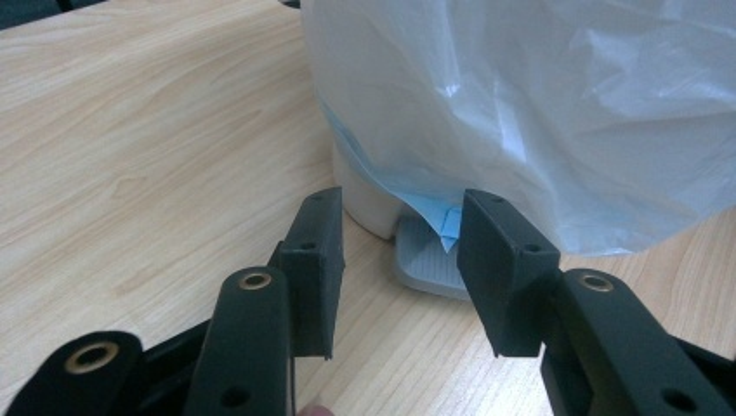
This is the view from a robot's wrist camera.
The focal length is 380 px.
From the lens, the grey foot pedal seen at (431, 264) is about 19.2 cm away.
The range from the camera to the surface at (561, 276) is 7.3 cm.
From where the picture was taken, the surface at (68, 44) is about 29.0 cm away.
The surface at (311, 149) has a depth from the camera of 26.4 cm.
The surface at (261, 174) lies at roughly 24.7 cm from the camera.
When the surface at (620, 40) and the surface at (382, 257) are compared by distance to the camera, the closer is the surface at (620, 40).
